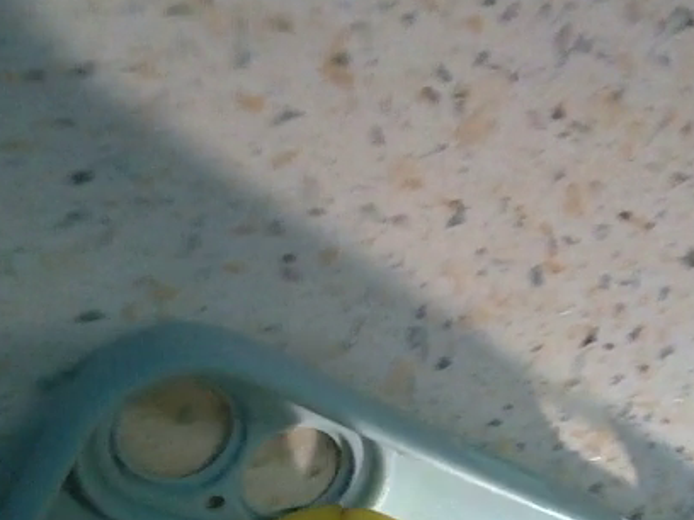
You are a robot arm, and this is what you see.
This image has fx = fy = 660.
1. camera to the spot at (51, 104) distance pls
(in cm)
7.0 cm.
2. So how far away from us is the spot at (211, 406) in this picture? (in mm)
83 mm.
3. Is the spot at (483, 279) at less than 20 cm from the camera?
Yes.
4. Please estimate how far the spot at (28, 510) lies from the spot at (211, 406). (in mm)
24 mm.
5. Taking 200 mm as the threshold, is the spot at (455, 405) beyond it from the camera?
No.
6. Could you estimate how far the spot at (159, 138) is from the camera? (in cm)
7.5 cm.
